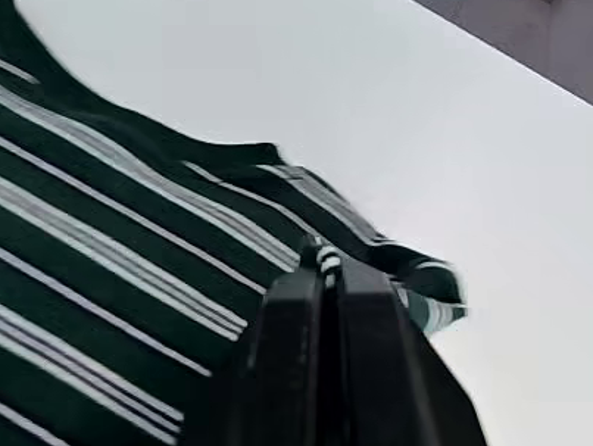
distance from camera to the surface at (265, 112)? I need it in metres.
0.238 metres.
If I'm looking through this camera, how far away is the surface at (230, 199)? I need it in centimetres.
19.5 centimetres.
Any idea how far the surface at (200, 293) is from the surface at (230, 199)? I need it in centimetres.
4.2 centimetres.
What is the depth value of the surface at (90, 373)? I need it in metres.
0.160 metres.
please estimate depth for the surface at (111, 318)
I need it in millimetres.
171 millimetres.
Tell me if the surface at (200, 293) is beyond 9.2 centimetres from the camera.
Yes.
